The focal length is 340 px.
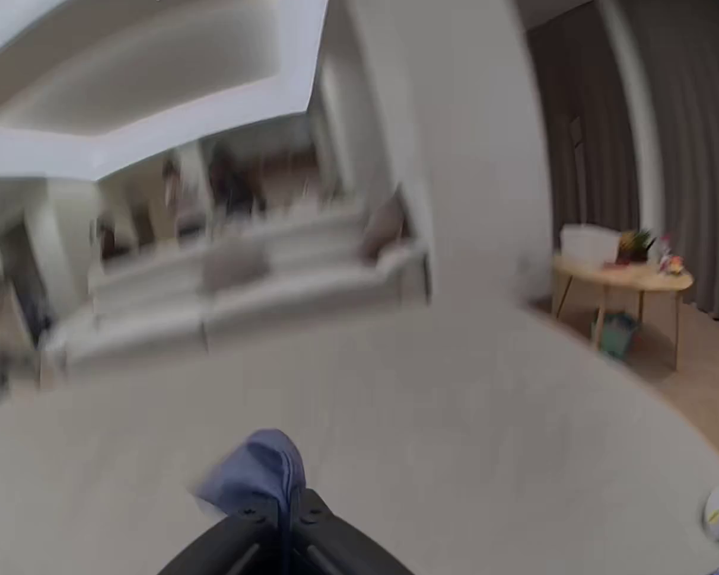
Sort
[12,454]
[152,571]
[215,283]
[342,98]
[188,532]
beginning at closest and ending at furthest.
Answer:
[152,571] → [188,532] → [12,454] → [215,283] → [342,98]

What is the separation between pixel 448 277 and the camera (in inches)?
73.10

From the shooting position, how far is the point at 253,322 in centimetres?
182.2

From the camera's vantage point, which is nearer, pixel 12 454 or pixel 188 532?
pixel 188 532

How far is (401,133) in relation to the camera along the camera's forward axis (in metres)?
1.65

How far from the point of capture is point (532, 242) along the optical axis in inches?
75.64

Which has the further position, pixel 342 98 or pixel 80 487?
pixel 342 98

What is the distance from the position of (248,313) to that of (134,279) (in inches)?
46.33

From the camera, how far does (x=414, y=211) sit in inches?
69.06

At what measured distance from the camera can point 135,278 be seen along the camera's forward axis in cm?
220.1

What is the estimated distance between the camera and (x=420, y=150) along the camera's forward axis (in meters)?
1.68

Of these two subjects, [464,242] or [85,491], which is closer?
[85,491]

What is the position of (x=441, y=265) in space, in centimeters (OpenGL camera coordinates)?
(44.4, 12.5, -183.5)

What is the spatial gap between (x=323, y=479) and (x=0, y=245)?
618.8cm

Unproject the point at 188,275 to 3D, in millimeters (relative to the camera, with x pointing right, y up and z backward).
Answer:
(-1232, 118, -2254)

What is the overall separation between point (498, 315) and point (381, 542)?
2.458 feet

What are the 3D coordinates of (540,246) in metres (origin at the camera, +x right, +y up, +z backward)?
(1.122, 0.288, -1.942)

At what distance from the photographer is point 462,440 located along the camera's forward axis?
47.8 centimetres

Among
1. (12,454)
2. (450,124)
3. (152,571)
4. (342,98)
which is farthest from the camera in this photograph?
(342,98)

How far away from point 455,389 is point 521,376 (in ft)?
0.47

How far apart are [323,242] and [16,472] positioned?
86.73 inches

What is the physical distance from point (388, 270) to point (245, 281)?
3.465ft

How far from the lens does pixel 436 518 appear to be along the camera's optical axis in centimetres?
34.5
